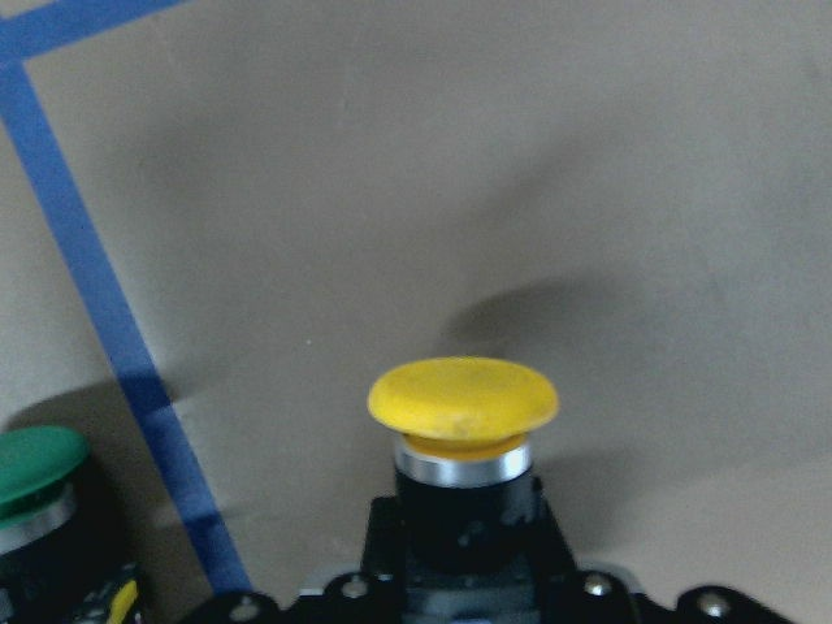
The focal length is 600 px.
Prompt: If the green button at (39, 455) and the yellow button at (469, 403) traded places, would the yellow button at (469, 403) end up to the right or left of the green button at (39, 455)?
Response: left

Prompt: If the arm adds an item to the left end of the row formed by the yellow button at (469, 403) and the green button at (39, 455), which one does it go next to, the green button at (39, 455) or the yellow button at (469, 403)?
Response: the green button

